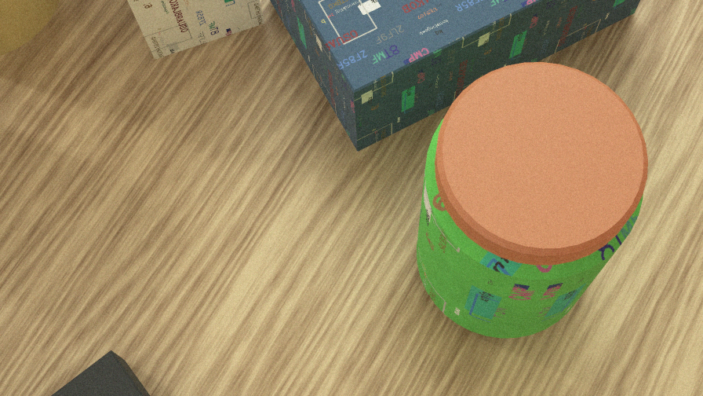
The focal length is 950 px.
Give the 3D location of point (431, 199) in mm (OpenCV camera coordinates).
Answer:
(29, 1, 342)

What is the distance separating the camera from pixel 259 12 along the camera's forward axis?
478 mm

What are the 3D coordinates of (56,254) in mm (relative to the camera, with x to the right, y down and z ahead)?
(-140, 27, 450)

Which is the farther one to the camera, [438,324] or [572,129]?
[438,324]

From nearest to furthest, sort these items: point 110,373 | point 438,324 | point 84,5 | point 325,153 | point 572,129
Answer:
1. point 572,129
2. point 110,373
3. point 438,324
4. point 325,153
5. point 84,5

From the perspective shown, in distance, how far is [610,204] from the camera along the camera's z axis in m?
0.319

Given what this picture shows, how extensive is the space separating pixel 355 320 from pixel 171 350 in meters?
0.085

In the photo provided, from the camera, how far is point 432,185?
13.49 inches

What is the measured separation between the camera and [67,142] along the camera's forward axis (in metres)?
0.470

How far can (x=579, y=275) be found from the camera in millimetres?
336

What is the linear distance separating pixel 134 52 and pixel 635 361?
0.943 ft

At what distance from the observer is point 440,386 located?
1.386 feet

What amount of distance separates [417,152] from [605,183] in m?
0.151

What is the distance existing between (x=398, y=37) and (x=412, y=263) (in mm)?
105

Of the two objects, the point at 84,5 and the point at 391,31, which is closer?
the point at 391,31

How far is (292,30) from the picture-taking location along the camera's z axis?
0.473 m

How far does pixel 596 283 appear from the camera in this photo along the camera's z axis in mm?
437

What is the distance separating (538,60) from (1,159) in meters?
0.271

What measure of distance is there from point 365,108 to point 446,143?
99 mm

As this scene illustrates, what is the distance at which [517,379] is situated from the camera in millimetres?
423

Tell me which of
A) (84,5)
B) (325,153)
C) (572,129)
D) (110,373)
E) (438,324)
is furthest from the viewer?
(84,5)

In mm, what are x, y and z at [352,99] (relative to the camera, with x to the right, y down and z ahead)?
(1, -43, 412)
